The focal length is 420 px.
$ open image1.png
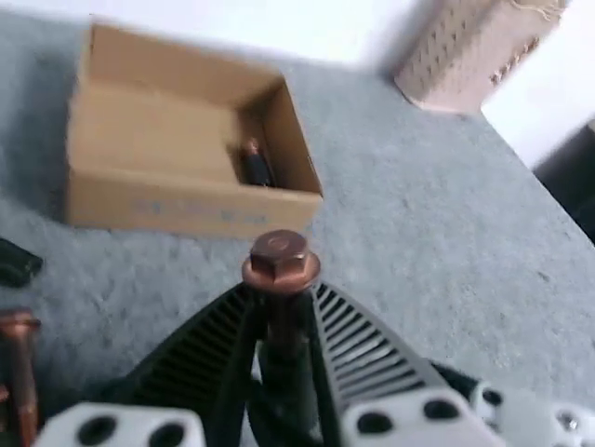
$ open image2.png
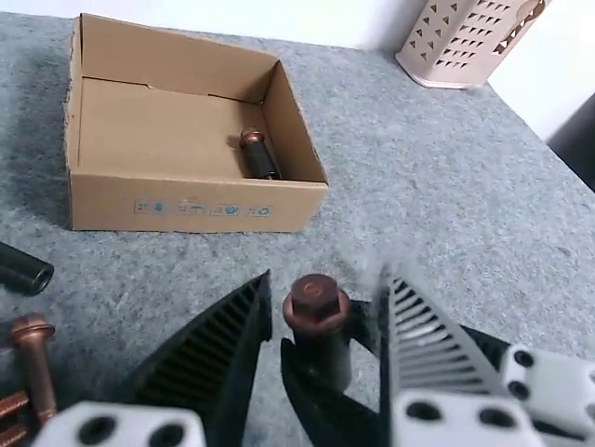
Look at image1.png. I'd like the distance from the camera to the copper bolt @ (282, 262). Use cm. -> 11.4 centimeters
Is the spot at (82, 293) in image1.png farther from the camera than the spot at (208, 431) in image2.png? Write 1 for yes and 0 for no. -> 1
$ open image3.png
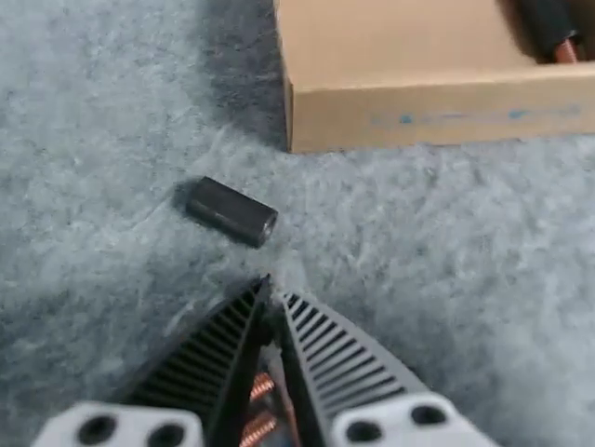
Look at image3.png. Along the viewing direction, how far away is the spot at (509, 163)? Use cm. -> 18.5 centimeters
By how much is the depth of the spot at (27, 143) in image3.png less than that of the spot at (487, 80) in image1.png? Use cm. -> 37.3 centimeters
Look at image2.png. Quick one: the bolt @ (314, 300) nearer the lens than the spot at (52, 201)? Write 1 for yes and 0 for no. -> 1
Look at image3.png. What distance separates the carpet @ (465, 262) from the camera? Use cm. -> 17.1 centimeters
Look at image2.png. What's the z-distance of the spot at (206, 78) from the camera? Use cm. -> 35.5 centimeters
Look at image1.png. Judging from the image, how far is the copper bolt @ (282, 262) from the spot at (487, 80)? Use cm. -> 54.8 centimeters
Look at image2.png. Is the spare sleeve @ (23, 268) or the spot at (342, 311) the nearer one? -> the spot at (342, 311)
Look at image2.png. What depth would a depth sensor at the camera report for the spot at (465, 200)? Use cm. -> 41.4 centimeters
